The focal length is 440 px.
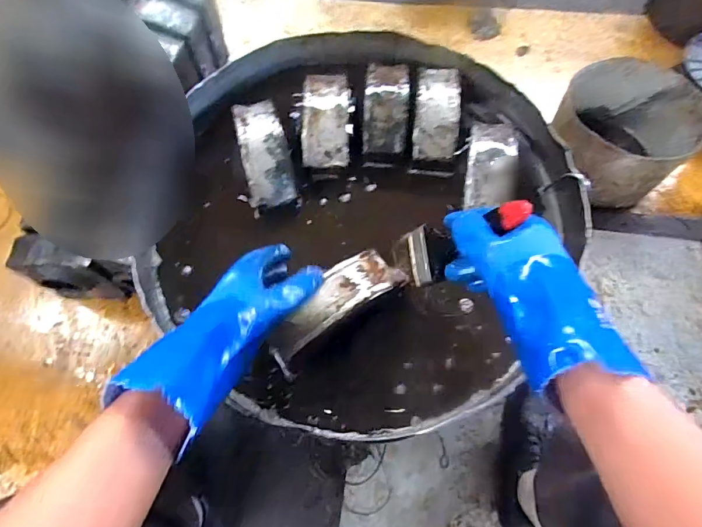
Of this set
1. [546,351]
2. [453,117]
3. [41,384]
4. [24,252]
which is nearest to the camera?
[546,351]

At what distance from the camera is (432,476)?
776mm

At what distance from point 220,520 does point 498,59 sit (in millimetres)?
1287

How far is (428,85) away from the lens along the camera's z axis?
0.627 meters

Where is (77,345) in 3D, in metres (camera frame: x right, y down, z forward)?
(-0.566, 0.170, 0.912)

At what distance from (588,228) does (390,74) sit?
0.349m

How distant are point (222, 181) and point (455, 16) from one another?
969 mm

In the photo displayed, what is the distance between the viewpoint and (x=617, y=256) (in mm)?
940

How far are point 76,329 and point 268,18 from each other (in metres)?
0.971

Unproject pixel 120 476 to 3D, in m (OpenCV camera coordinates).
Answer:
(-0.159, 0.147, 0.304)

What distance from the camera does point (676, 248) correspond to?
0.951 m

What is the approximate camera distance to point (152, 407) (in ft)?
1.075

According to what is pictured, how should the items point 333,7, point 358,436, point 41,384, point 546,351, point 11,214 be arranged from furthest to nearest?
point 333,7 → point 11,214 → point 41,384 → point 358,436 → point 546,351

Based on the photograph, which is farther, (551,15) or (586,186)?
(551,15)

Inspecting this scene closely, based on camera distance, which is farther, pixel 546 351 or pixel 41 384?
pixel 41 384

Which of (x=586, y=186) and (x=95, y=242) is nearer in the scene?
(x=586, y=186)

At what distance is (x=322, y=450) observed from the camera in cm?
78.6

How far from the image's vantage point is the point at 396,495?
30.15 inches

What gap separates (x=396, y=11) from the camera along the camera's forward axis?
4.116 ft

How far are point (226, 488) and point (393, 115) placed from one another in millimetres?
690

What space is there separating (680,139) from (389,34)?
0.748m

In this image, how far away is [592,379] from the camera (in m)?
0.323

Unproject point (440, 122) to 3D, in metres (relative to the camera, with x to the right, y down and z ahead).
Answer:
(0.124, -0.196, 0.610)
